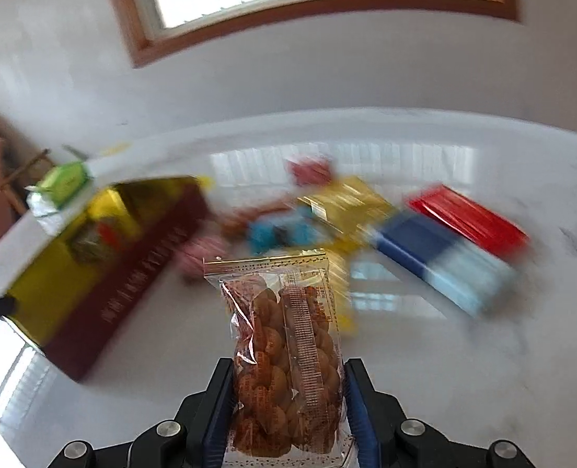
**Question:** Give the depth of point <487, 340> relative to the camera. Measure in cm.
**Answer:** 17.0 cm

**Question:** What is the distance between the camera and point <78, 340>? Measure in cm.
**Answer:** 20.4 cm

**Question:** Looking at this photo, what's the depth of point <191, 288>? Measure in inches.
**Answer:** 10.3 in

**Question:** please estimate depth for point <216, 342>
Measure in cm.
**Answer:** 21.3 cm

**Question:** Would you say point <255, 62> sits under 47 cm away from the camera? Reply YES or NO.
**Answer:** NO

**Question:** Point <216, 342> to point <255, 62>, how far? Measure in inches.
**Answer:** 44.8 in

